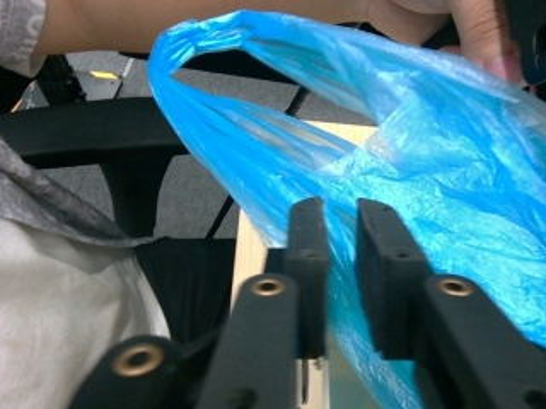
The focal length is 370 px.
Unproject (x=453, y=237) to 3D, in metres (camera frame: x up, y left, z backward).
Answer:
(-0.011, -0.060, -0.119)

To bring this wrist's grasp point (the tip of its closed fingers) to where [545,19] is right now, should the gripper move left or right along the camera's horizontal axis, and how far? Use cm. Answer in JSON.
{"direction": "right", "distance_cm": 7.2}

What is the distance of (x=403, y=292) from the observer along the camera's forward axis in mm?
75

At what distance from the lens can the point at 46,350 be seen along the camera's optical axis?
280mm

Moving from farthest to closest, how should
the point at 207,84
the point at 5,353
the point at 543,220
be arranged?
the point at 207,84 → the point at 5,353 → the point at 543,220

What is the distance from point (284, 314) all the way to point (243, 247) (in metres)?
0.39

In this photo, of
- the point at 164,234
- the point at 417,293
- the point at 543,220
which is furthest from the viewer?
the point at 164,234

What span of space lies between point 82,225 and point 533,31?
1.425 feet

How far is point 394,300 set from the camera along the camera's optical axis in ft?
0.25

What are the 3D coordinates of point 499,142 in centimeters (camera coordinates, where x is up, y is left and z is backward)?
(2.3, -8.4, -13.1)

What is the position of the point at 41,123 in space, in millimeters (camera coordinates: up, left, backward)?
(95, 269, -457)

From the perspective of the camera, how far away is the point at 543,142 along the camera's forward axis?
125 mm

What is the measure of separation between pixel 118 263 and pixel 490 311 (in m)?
0.43

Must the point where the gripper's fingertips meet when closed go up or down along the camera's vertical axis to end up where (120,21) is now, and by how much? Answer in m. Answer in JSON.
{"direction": "up", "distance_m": 0.150}

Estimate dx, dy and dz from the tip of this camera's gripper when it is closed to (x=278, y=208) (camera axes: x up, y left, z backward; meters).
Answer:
(0.005, 0.017, -0.024)

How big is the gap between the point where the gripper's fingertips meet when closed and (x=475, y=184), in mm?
58

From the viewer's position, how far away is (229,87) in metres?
1.46

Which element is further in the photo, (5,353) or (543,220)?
(5,353)

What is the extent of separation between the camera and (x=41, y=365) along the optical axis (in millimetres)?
275

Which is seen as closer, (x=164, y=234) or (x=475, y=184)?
(x=475, y=184)

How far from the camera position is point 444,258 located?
11.9 centimetres

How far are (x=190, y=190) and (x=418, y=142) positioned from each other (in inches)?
45.40

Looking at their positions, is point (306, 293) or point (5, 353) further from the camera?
point (5, 353)

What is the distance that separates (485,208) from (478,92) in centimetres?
4.5

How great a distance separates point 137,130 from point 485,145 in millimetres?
410

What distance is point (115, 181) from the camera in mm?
511

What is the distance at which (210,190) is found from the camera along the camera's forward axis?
1.25m
